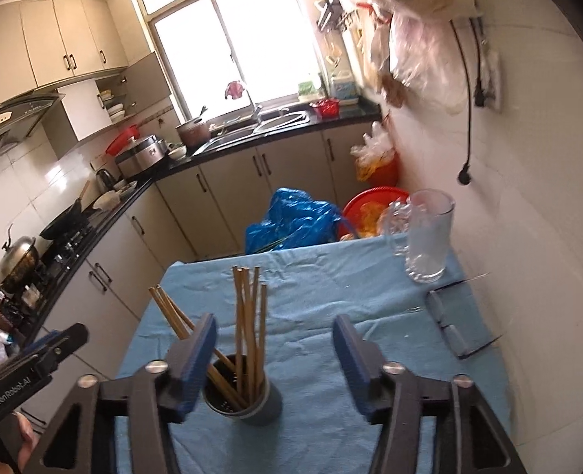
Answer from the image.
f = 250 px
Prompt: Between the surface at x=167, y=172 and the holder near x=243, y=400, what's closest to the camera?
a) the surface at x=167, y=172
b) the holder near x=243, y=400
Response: b

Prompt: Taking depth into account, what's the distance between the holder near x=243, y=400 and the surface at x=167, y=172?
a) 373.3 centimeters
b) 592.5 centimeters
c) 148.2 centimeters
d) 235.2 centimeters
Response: c

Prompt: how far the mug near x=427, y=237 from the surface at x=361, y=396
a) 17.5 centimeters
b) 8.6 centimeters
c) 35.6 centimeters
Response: c

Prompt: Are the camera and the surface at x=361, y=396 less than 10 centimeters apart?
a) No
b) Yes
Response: b

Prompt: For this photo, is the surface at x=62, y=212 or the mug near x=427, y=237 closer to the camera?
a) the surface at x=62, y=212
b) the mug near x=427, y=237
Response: b

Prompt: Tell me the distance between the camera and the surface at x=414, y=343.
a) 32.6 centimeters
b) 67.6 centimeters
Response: a

